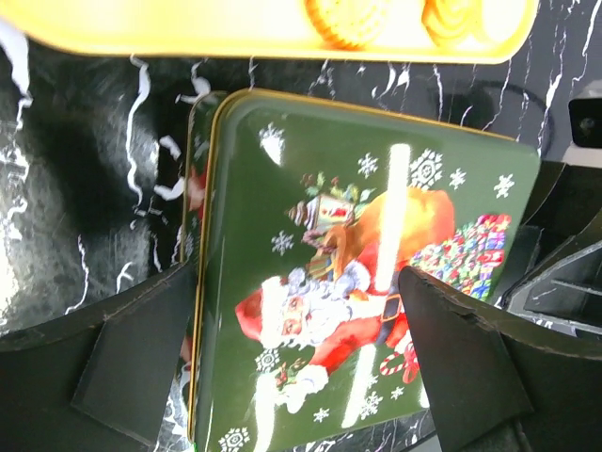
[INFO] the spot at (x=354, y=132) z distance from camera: 140 millimetres
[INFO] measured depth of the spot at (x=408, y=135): 150 millimetres
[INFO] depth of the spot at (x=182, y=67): 163 millimetres
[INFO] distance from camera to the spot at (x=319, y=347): 169 millimetres
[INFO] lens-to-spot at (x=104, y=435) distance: 83 millimetres
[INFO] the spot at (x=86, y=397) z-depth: 75 millimetres
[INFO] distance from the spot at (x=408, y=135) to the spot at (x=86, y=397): 137 millimetres
